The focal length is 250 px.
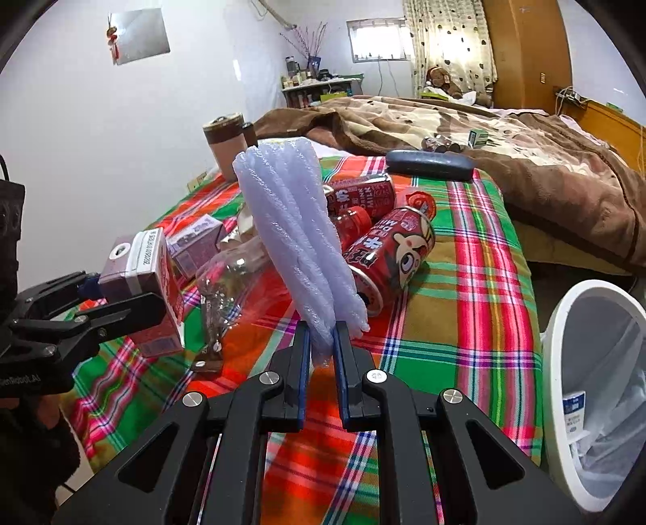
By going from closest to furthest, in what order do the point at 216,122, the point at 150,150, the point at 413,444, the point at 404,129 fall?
the point at 413,444 → the point at 216,122 → the point at 404,129 → the point at 150,150

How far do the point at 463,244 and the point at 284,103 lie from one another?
8.195 feet

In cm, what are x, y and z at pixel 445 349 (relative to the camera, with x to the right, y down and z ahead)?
(8.8, 5.6, 14.7)

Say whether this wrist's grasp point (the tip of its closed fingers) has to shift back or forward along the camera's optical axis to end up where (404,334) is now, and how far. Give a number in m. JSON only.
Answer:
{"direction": "forward", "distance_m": 0.034}

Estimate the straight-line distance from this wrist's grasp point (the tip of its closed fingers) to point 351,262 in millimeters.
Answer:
54

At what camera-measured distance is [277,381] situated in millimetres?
75

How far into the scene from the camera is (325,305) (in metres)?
0.111

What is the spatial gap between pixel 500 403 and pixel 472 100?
8.296 feet

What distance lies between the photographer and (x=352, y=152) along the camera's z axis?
25.05 inches

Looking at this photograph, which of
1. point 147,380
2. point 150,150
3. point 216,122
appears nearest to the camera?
point 147,380

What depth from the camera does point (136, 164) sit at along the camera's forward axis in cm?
95.2

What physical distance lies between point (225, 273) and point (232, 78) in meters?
1.942

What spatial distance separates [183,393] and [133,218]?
4.105 feet

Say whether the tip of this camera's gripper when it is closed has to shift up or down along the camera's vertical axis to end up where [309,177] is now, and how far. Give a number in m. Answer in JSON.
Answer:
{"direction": "up", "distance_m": 0.078}

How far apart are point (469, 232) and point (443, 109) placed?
1.366m

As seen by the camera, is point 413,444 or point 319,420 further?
point 319,420

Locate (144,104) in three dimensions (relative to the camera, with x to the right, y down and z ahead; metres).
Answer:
(-0.909, -0.859, 0.858)

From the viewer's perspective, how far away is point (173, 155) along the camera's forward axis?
3.759ft

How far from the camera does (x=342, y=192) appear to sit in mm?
244

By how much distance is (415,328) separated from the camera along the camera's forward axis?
6.48 inches

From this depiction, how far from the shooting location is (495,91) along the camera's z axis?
146.5 cm

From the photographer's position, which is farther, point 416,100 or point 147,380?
point 416,100

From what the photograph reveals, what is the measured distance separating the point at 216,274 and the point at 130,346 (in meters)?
0.134

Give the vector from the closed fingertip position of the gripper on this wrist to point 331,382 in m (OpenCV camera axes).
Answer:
(0.008, 0.037, 0.018)

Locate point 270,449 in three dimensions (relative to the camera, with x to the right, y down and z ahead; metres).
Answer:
(-0.028, 0.108, 0.118)

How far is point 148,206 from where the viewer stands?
108.2cm

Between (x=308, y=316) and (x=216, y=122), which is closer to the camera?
(x=308, y=316)
